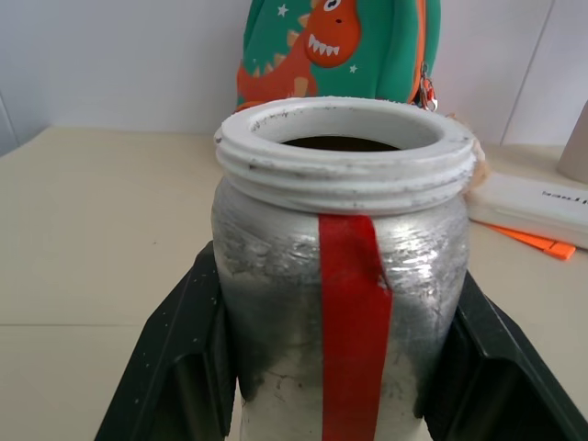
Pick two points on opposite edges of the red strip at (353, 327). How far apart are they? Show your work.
Physical span ≈ 1.0 cm
Endpoints: (323, 328), (388, 327)
Span in pixels = √((388 − 323)² + (328 − 327)²) = 65 px
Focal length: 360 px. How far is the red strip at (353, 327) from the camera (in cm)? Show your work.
Distance = focal length × physical span / span in pixels = 360 × 1.0 / 65 = 5.5 cm
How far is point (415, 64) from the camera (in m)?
0.330
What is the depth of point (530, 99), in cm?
54.9
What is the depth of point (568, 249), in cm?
32.6
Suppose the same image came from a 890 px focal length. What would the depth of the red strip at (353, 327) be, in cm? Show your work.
Distance = focal length × physical span / span in pixels = 890 × 1.0 / 65 = 13.7 cm
